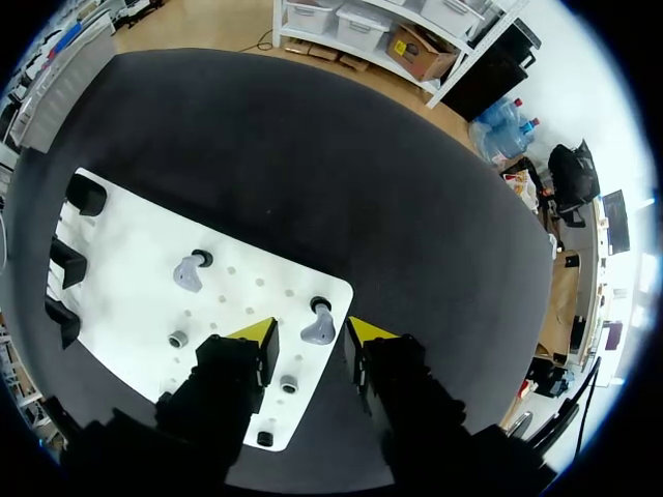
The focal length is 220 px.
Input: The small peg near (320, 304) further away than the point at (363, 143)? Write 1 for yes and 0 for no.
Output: 0
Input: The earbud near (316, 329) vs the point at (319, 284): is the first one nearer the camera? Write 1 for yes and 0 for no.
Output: 1
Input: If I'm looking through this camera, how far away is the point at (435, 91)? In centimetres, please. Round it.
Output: About 100 cm from the camera.
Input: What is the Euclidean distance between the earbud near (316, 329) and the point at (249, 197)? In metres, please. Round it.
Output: approx 0.10 m
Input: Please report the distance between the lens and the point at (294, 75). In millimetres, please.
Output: Its depth is about 164 mm.
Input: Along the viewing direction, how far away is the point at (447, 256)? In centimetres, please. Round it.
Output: 16 cm.
